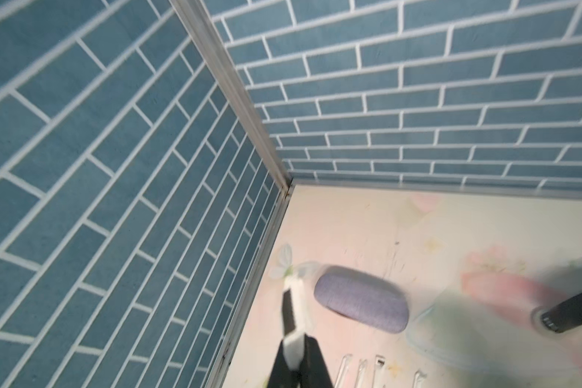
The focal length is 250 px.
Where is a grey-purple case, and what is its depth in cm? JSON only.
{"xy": [361, 301], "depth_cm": 42.7}
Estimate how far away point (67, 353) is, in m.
0.30
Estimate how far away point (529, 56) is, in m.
0.32
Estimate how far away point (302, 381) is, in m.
0.07
